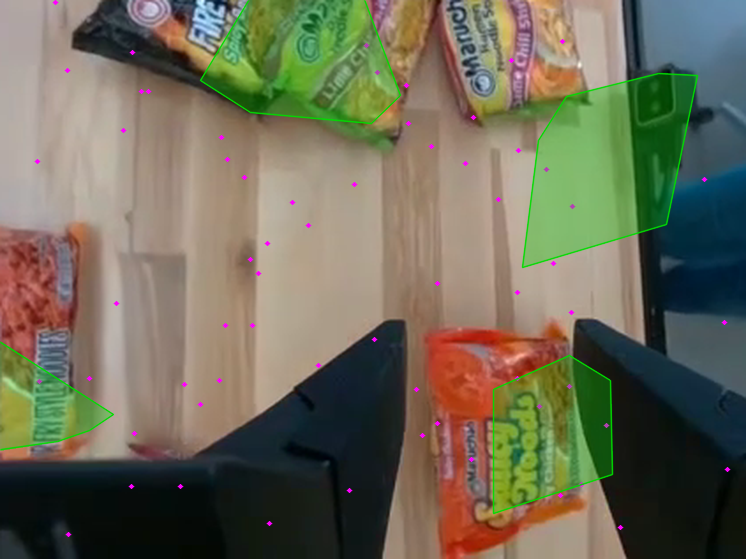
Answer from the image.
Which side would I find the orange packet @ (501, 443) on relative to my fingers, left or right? Right, judging by the image.
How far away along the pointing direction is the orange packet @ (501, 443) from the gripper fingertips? 21.8 centimetres in the pointing direction.
